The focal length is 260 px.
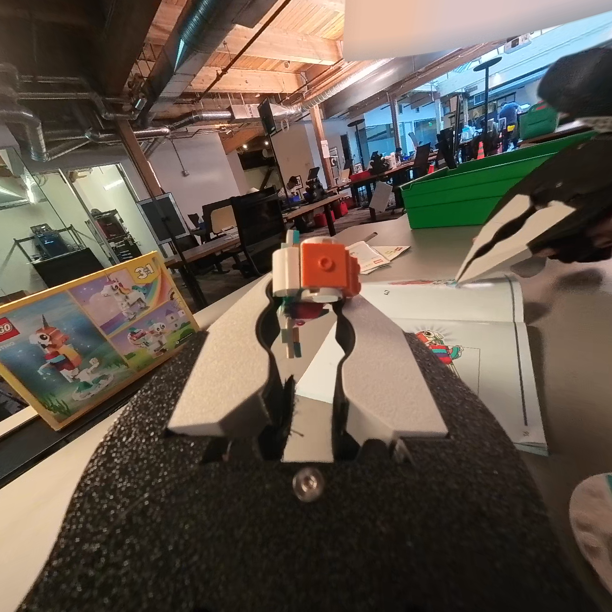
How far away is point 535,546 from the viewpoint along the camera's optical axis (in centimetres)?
4.5

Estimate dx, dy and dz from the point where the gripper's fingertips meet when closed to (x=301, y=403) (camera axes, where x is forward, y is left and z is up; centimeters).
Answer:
(6.8, 0.4, -9.9)

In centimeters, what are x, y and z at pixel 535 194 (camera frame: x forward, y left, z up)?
(24.8, -22.2, 10.8)

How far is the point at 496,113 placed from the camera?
178.57 inches

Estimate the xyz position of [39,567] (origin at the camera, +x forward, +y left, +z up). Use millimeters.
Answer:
(161, 167, -164)

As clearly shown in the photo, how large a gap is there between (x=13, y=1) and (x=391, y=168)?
4.65 meters

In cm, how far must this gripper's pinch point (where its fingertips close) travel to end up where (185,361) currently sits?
8.7

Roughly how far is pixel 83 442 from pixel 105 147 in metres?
6.36

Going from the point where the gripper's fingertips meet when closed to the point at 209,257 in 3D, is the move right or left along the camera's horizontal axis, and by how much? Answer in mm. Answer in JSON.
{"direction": "left", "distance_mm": 886}

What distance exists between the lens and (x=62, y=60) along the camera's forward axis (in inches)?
129.43

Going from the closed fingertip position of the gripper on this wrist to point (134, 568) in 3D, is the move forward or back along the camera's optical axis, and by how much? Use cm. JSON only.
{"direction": "back", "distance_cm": 11.2}

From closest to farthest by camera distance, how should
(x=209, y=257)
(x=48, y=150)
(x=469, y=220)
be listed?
(x=469, y=220)
(x=209, y=257)
(x=48, y=150)

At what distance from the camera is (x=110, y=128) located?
4.12 m

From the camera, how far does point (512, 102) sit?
13.806 feet

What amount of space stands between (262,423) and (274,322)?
0.142 feet

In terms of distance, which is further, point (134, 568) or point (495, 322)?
point (495, 322)

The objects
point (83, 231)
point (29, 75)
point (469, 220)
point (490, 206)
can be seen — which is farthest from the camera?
point (83, 231)

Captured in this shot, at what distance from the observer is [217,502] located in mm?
47

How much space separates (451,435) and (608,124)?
0.30 m

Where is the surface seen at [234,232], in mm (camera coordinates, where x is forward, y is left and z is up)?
(2790, 781, 798)

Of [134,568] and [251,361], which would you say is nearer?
[134,568]

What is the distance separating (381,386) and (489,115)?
22.073ft

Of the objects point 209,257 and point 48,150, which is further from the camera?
point 48,150

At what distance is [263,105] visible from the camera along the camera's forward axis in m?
2.91

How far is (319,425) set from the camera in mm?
196

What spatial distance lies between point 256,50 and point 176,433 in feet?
19.32

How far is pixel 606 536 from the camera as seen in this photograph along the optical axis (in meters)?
0.11
